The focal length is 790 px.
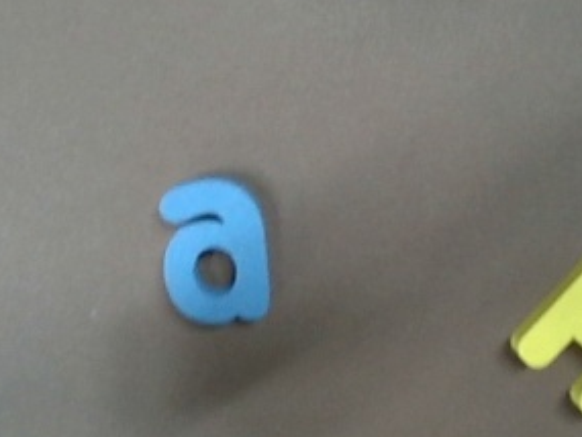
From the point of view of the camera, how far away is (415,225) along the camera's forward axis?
0.612 feet

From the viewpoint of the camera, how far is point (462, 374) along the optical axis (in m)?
0.192

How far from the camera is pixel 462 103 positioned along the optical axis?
183 millimetres

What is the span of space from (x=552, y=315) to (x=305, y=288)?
0.058m

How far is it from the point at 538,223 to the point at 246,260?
69mm

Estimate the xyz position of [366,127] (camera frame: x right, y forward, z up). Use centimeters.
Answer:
(1.7, 18.3, 2.1)

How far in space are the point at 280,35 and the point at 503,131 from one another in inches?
2.19

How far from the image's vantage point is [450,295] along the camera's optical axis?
18.9 cm

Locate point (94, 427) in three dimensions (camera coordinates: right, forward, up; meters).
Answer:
(-0.048, 0.193, -0.052)

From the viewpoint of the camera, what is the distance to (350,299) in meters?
0.189

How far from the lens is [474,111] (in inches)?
7.20

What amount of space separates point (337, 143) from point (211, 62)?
0.034 meters

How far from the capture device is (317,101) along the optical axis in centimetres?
18.2

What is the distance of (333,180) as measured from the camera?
18.5 centimetres

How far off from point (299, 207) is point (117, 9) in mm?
61

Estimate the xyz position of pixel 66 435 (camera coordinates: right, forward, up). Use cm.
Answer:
(-5.5, 19.4, -5.4)

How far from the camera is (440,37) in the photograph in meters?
0.180

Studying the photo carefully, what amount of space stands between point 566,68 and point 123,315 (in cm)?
11.8
